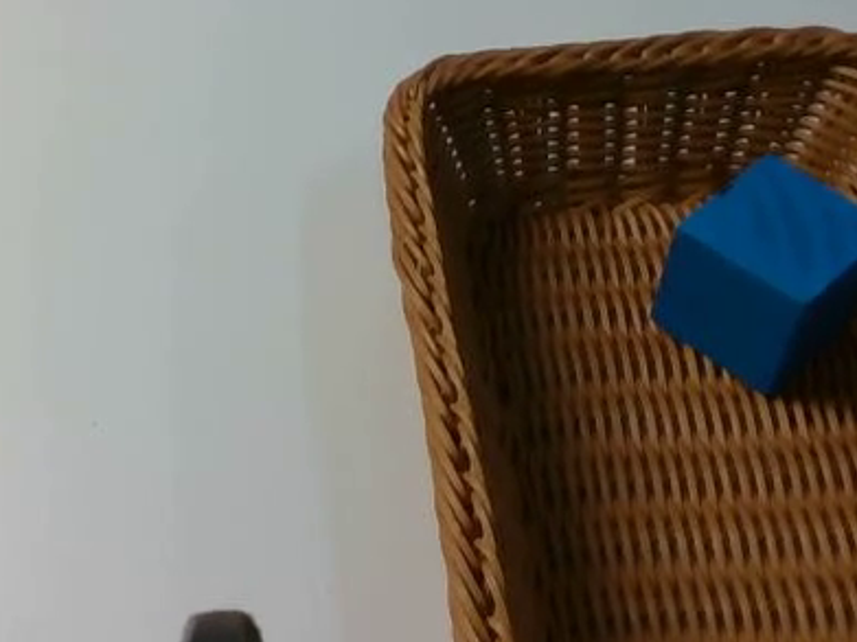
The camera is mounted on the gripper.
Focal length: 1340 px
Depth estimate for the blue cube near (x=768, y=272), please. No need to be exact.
It's about 44 centimetres away.
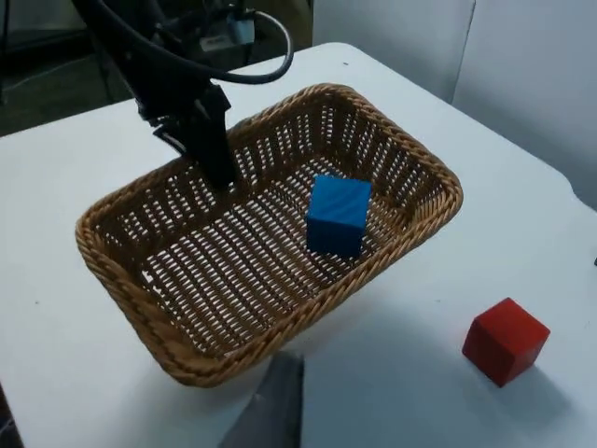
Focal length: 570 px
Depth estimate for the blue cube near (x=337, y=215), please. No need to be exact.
It's about 45 centimetres away.
